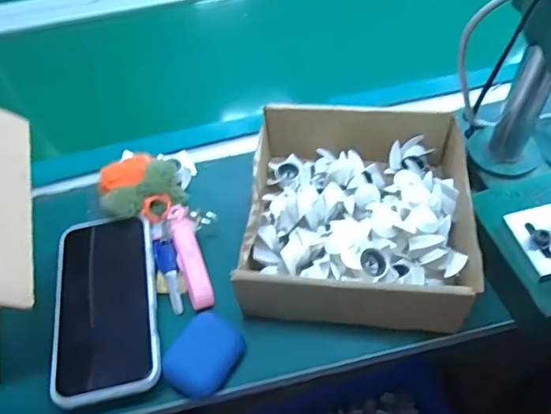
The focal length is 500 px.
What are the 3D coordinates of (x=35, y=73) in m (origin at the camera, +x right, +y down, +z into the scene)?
(-0.604, -0.335, 1.271)

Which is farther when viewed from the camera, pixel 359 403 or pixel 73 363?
pixel 359 403

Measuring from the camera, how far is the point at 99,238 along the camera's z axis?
1.660ft

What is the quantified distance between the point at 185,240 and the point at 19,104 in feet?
3.375

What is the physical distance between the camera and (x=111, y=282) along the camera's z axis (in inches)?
19.73

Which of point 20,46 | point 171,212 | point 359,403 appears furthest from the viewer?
point 20,46

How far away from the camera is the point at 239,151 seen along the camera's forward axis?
1.839ft

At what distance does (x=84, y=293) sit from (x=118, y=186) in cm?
10.5

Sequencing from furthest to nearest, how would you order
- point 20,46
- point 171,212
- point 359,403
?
point 20,46 → point 359,403 → point 171,212

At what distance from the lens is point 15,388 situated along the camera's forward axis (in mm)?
411

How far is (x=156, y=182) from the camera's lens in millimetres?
480

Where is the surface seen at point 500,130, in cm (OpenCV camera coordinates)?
(20.7, -7.0, 46.4)

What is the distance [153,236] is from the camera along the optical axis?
0.474 meters

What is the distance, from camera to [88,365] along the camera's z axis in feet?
1.458

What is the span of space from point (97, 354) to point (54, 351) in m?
0.069

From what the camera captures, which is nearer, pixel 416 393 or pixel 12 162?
pixel 12 162

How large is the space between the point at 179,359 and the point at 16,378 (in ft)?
0.456

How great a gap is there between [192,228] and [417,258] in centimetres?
20.4

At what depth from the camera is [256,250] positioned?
1.493 ft

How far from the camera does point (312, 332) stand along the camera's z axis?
43.8cm

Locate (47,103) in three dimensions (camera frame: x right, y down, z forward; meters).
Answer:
(-0.592, -0.270, 1.312)

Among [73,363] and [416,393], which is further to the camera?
[416,393]

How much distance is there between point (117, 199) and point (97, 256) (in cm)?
7.1
